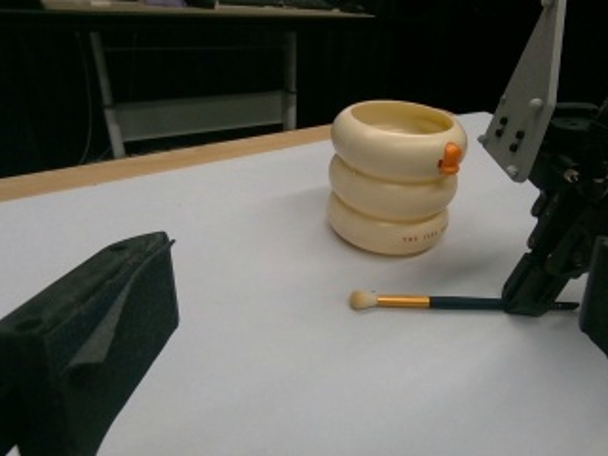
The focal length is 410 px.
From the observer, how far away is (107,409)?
69mm

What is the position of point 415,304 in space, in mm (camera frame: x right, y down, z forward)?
(75, 52, 272)

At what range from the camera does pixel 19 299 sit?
10.80 inches

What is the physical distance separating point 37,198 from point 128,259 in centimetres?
37.0

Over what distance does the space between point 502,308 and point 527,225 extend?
0.449ft

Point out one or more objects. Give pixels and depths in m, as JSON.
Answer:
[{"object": "brush", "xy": [407, 303], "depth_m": 0.272}]

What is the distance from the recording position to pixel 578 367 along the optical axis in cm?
23.5

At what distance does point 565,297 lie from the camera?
0.288 metres

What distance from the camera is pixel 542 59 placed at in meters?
0.188

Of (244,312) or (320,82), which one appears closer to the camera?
(244,312)

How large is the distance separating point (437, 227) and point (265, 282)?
0.455 feet

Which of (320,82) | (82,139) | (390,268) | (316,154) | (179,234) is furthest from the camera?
(320,82)

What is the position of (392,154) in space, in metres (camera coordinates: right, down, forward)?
(0.060, -0.049, 0.274)

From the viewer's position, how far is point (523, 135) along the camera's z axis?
20.2 cm

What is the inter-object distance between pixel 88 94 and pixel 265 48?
0.697 metres

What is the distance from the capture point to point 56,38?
4.600 feet

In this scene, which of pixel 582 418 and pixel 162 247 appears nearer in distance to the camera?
pixel 162 247

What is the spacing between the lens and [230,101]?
5.819 feet
